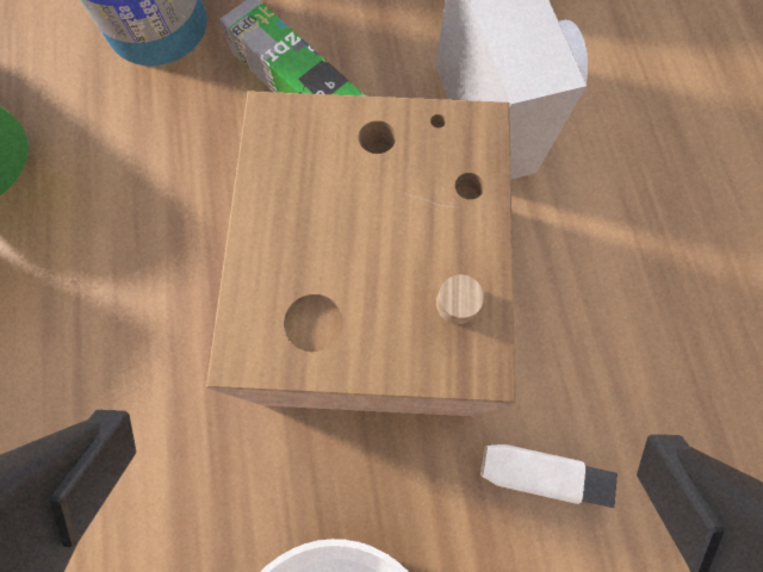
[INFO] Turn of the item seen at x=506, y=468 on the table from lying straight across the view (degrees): 12
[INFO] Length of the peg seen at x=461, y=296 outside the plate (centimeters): 0.7
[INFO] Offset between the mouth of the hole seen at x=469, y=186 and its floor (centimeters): 0.8
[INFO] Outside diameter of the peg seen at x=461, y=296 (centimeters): 1.1
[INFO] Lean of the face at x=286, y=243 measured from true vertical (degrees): 90
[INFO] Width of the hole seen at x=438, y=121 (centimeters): 0.5
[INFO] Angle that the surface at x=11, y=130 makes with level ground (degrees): 90
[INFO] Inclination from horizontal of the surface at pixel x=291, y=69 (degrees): 0
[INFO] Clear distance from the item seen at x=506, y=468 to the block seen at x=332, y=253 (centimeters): 1.1
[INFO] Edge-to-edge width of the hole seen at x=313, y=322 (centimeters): 1.6
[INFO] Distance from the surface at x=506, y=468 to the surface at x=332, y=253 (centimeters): 10.2
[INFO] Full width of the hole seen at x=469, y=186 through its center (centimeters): 0.9
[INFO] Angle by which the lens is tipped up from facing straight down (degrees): 16
